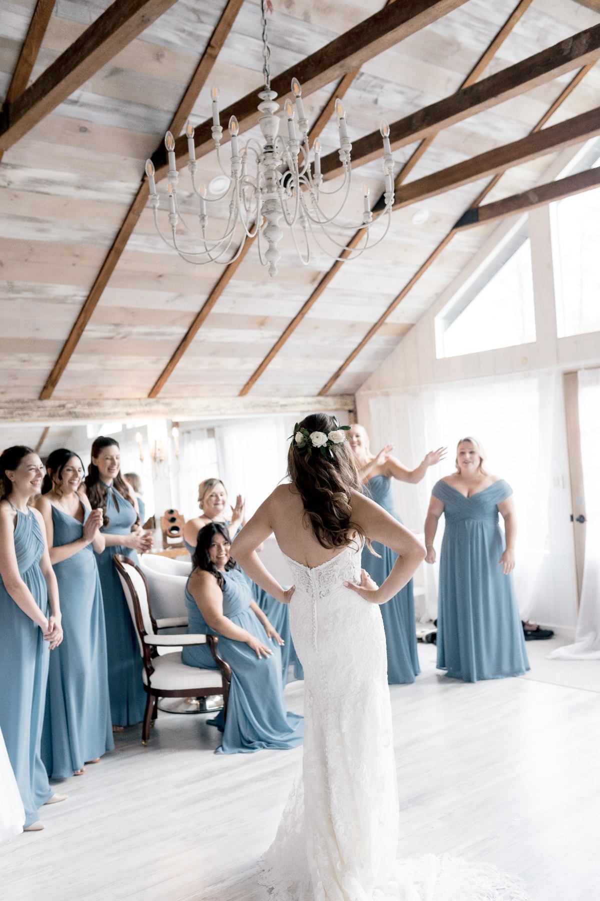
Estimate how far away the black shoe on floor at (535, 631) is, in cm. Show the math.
Edge pixels: (523, 633), (553, 631)
Physical span ≈ 23.2 cm
Apparent span = sqrt((553 - 523)^2 + (633 - 631)^2) = 30 px
Focal length ≈ 790 px
Depth = focal length * physical span / apparent span = 790 * 23.2 / 30 = 610.9 cm
